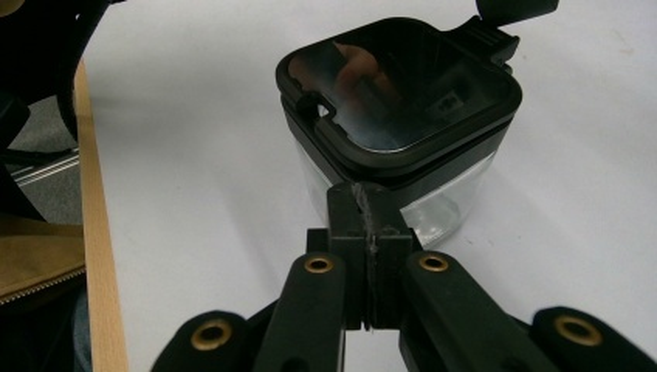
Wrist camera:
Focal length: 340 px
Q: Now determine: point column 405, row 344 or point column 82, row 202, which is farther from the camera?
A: point column 82, row 202
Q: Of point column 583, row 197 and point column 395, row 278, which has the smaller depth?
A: point column 395, row 278
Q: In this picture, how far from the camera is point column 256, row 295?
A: about 173 millimetres
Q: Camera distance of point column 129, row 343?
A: about 165 millimetres
